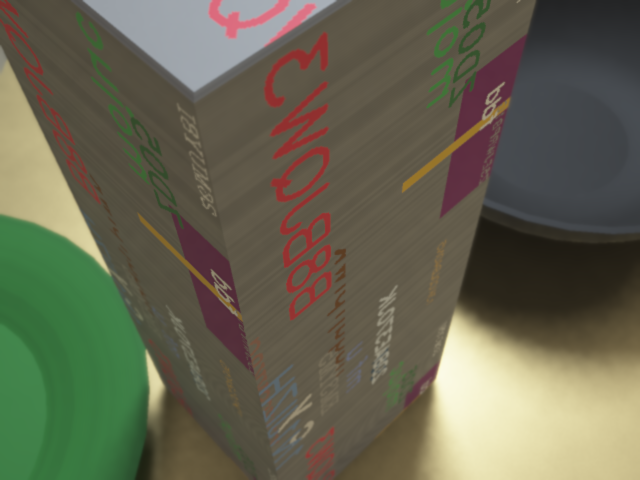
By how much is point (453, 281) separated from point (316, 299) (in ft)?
0.257

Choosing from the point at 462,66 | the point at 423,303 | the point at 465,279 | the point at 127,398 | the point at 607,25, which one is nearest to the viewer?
the point at 462,66

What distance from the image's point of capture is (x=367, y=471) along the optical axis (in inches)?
10.85

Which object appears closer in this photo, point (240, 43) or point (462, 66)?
point (240, 43)

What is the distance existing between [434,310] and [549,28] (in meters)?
0.217

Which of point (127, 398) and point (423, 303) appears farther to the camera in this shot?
point (127, 398)

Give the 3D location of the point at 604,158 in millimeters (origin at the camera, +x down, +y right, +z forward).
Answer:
(-38, 132, 351)

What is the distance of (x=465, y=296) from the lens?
31.6cm

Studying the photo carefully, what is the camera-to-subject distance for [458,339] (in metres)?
0.305

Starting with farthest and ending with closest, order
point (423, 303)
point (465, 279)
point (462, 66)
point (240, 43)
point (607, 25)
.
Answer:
point (607, 25) > point (465, 279) > point (423, 303) > point (462, 66) > point (240, 43)

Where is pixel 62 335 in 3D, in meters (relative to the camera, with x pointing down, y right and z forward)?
(0.038, -0.102, 0.298)

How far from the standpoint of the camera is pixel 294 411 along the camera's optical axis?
194 mm

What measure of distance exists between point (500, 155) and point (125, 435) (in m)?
0.206

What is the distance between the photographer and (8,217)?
0.323 meters

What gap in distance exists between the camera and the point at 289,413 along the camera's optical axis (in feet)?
0.631

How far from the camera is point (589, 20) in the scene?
1.248ft

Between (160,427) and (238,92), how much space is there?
215 mm

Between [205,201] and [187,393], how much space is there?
0.519 feet

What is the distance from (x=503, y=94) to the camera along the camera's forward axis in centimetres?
16.4

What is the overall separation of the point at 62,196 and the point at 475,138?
0.239 metres

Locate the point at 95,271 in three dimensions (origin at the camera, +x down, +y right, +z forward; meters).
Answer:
(0.013, -0.091, 0.307)

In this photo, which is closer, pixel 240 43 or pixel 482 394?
pixel 240 43

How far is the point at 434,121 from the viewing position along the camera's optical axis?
147 millimetres
